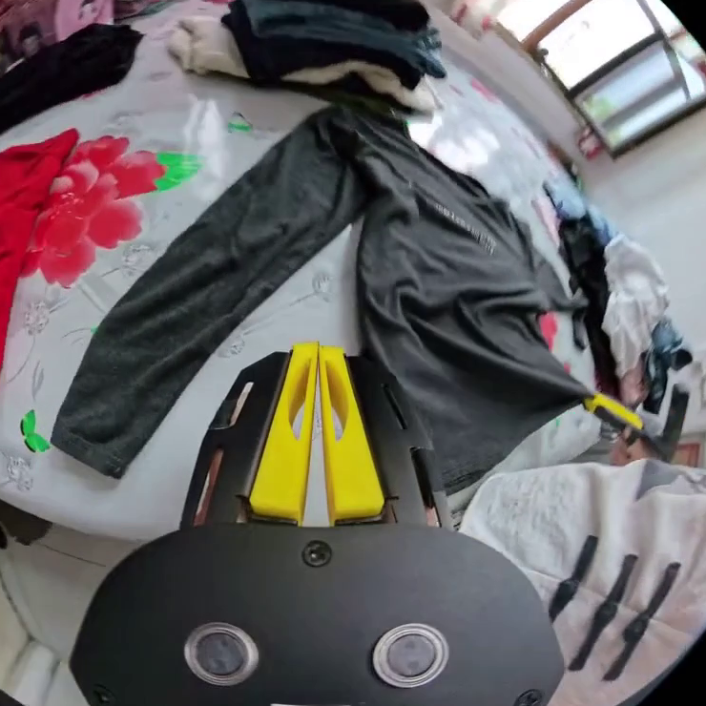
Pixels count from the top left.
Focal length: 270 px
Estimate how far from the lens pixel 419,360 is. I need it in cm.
33cm
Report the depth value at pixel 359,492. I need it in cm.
7cm
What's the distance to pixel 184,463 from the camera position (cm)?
20cm
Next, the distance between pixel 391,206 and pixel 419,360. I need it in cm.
22cm
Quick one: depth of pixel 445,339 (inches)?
14in
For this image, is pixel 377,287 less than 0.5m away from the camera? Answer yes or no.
Yes
